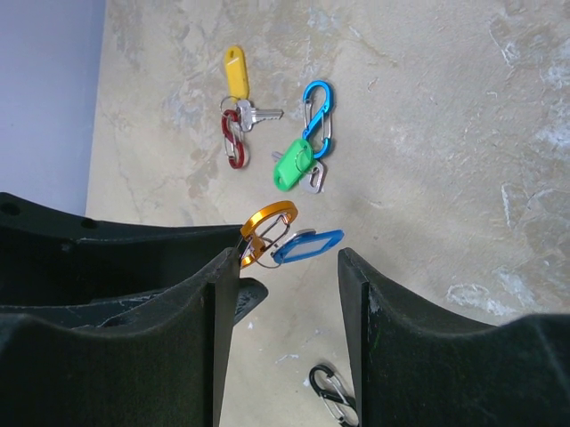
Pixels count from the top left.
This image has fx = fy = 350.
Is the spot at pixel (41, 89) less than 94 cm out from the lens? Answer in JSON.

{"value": true}

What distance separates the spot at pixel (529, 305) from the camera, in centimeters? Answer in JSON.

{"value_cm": 17}

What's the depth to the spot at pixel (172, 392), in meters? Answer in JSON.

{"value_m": 0.07}

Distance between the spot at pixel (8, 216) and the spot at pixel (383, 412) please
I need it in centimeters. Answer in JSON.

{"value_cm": 17}

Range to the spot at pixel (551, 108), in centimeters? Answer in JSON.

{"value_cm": 15}

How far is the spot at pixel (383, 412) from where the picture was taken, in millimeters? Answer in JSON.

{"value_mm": 80}

